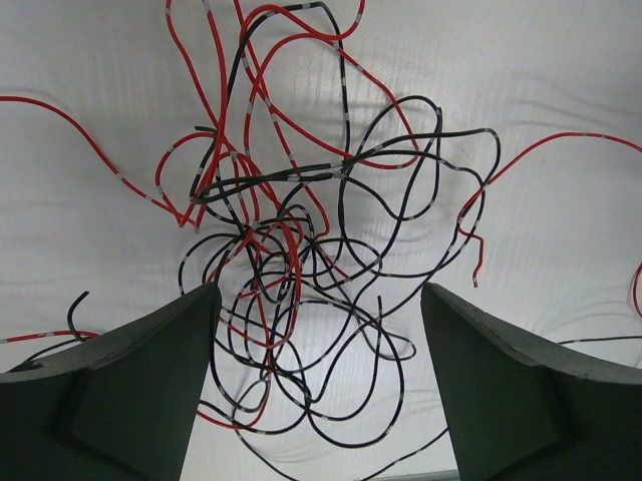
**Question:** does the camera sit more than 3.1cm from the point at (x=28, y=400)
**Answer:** Yes.

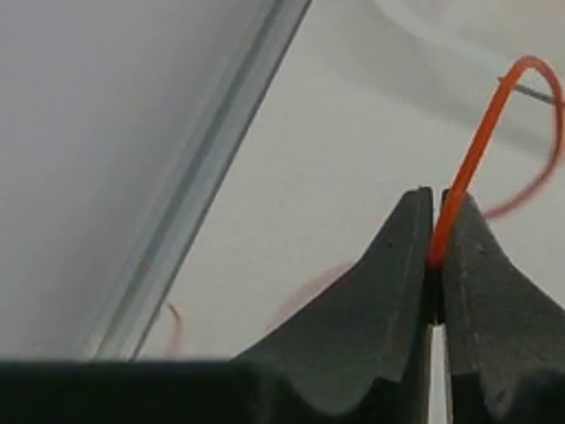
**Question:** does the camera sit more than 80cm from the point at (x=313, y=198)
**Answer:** No.

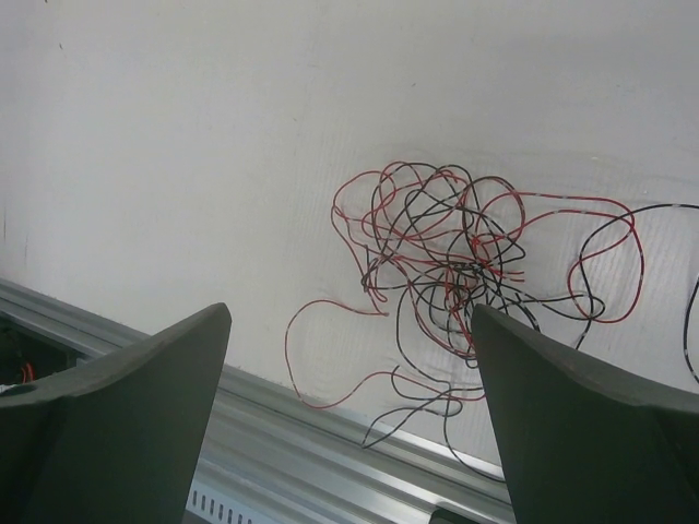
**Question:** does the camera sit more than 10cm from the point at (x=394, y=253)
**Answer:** Yes.

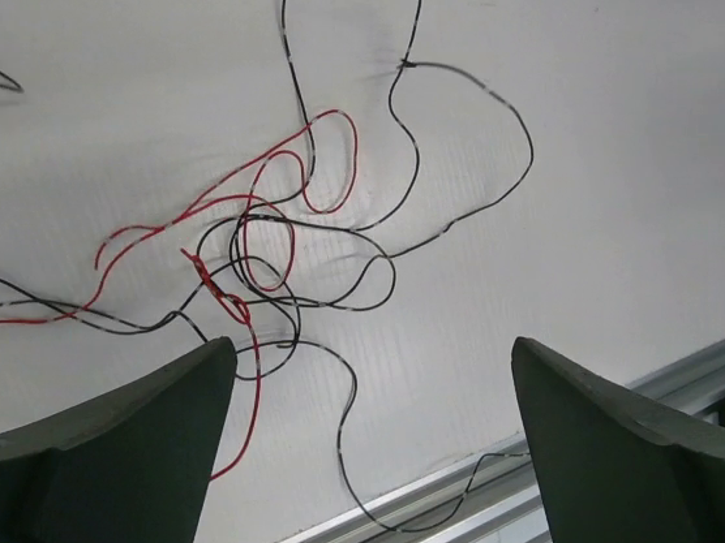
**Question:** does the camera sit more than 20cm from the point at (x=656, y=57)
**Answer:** Yes.

